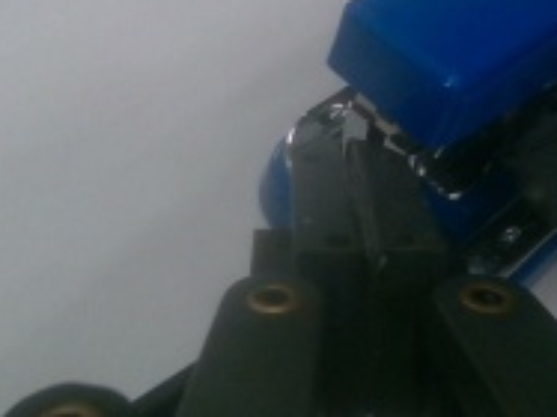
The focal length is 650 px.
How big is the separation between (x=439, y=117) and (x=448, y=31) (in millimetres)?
14

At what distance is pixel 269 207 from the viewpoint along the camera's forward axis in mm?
138

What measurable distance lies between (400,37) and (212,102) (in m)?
0.08

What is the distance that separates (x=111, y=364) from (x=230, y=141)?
58 mm

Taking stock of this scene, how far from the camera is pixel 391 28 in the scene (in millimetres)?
92

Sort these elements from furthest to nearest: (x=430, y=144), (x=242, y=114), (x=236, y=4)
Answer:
(x=236, y=4), (x=242, y=114), (x=430, y=144)

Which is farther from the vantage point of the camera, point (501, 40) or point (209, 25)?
point (209, 25)

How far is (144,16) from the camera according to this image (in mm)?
178

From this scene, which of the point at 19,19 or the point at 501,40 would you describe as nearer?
the point at 501,40

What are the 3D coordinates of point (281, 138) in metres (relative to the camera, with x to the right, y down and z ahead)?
(0.001, -0.017, 0.156)

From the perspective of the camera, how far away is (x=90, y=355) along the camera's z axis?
0.13m

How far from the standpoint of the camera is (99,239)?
139mm

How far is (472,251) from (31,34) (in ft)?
0.43

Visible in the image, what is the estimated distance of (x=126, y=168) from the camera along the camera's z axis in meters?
0.15

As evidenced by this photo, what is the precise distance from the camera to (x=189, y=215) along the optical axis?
0.14 metres

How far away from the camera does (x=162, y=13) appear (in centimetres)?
17.9

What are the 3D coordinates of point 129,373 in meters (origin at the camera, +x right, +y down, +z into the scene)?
(-0.028, 0.031, 0.124)

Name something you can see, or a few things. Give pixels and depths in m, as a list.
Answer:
- stapler (525, 7): 0.098 m
